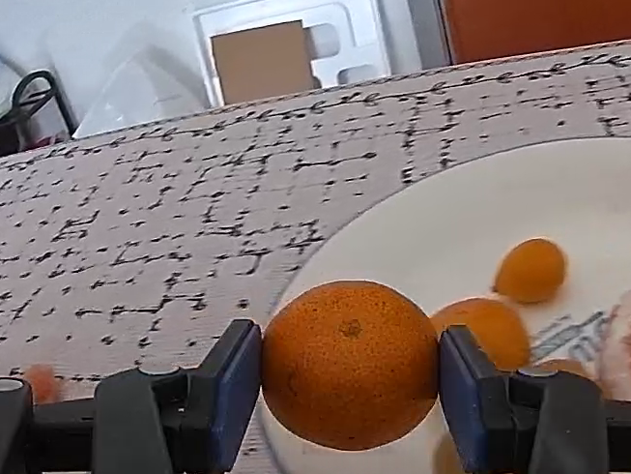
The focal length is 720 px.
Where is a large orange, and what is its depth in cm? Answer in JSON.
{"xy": [346, 353], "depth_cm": 12.2}
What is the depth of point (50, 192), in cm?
49.2
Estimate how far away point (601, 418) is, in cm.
8.2
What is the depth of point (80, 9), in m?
1.83
